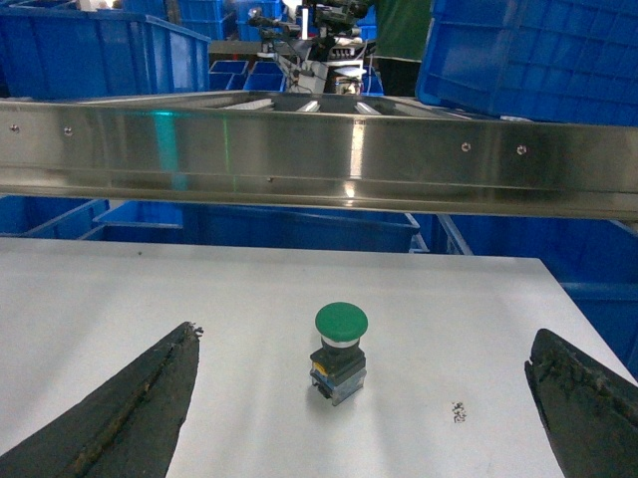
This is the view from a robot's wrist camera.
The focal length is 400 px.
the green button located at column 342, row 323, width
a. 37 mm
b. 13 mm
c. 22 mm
a
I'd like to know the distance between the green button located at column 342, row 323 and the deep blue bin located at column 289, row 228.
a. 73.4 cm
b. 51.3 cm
b
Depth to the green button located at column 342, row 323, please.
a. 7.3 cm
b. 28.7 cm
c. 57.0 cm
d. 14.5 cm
b
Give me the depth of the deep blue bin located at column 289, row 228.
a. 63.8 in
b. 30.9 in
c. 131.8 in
b
